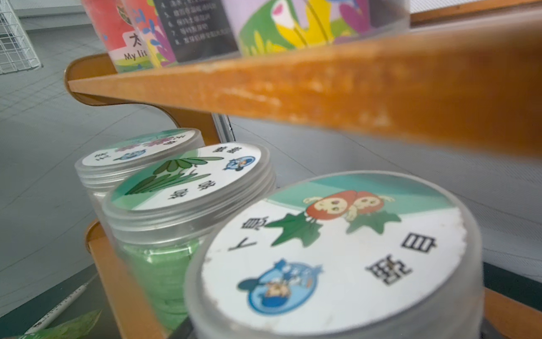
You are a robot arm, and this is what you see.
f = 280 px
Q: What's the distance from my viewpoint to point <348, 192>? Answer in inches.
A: 3.8
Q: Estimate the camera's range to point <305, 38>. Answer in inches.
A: 2.8
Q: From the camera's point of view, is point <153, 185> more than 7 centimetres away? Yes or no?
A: Yes
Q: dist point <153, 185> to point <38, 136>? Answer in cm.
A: 52.3
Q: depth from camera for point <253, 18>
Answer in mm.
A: 75
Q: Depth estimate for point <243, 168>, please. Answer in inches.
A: 6.0
